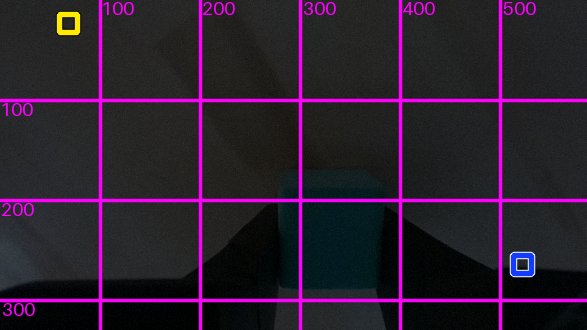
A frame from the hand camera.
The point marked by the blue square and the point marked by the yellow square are 19 cm apart.
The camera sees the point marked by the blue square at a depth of 12 cm.
